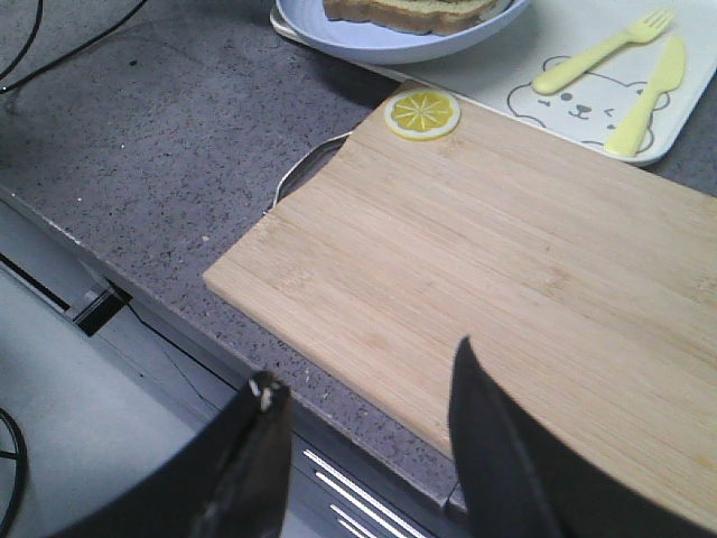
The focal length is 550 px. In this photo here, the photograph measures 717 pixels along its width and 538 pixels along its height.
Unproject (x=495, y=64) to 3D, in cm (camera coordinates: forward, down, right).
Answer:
(48.0, -16.6, 12.2)

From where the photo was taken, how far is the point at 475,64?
482 millimetres

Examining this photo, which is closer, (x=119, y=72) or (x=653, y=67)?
(x=653, y=67)

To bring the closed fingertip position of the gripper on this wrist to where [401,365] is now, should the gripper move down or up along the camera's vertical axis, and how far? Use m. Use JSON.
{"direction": "down", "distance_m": 0.030}

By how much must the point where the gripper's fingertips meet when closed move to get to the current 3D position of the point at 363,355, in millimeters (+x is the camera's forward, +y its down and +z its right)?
(199, 25, 2)

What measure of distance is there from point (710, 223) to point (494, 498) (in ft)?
1.115

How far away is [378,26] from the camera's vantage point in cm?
47.2

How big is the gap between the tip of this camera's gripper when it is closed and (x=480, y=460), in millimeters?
31

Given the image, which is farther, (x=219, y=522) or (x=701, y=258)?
(x=701, y=258)

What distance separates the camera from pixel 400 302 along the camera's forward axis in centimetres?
33.3

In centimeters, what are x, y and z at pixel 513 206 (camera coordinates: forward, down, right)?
(37.0, -3.3, 10.6)

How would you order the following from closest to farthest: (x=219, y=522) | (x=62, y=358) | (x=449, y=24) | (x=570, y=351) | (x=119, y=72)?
(x=219, y=522) < (x=570, y=351) < (x=449, y=24) < (x=119, y=72) < (x=62, y=358)

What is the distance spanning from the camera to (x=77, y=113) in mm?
474

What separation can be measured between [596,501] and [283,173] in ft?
1.222

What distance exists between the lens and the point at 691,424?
0.916 ft

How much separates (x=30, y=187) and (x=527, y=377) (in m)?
0.383

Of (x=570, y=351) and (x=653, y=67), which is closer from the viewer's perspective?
(x=570, y=351)

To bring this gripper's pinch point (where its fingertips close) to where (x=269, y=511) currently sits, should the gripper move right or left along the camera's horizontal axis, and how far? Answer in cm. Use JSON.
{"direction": "left", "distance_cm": 1.8}

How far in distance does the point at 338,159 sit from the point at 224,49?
20.1 cm

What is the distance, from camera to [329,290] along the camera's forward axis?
0.341m

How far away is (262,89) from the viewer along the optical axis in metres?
0.481

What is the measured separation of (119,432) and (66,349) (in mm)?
258

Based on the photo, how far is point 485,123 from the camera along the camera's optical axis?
1.371 ft

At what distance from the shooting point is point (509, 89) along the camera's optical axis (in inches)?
18.08

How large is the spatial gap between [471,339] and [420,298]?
0.039 metres

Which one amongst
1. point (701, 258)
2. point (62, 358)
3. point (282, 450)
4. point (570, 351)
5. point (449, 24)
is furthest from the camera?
point (62, 358)

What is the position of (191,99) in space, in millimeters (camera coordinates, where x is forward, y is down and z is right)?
(478, -135, -141)
